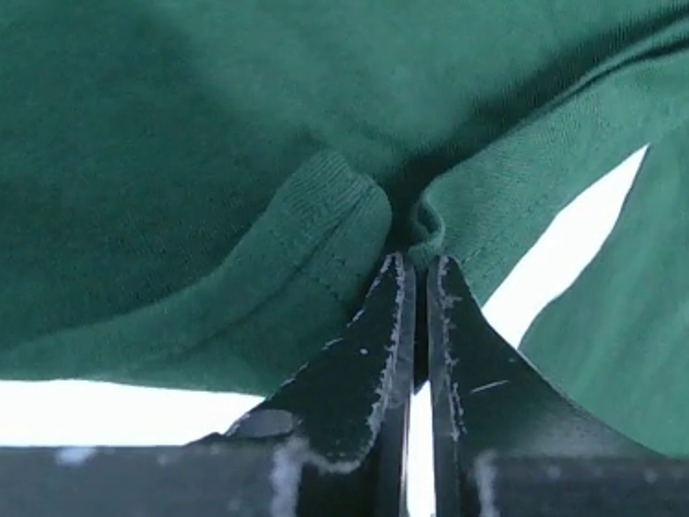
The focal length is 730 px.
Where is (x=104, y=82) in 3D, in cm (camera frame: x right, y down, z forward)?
(-5.7, -4.3, 18.0)

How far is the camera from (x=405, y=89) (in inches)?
7.51

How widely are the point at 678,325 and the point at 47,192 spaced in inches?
8.29

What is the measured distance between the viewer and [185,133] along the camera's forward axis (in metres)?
0.186

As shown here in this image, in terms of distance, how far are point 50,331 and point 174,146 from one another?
55mm

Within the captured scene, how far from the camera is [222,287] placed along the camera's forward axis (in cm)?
17.8

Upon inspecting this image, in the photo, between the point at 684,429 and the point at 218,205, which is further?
the point at 684,429

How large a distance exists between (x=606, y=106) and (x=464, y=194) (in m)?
0.050

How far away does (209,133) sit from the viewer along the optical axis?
0.611 feet

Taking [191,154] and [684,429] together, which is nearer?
[191,154]

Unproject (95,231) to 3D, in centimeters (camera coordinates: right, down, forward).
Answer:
(-6.1, -0.8, 18.7)

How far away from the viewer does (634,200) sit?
225 mm

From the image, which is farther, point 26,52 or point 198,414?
point 198,414

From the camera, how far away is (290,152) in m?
0.188

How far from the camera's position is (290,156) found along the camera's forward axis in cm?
18.8

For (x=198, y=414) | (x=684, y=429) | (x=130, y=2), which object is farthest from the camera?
(x=684, y=429)

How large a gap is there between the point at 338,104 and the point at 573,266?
9.7cm

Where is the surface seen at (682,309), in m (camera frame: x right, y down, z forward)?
(0.122, 0.017, 0.252)

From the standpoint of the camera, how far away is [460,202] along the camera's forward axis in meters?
0.178

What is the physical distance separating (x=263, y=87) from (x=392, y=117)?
0.111ft

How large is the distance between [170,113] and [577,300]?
5.59 inches

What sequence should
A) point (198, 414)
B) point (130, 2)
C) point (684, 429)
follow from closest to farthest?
1. point (130, 2)
2. point (198, 414)
3. point (684, 429)

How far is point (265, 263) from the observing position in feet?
0.578
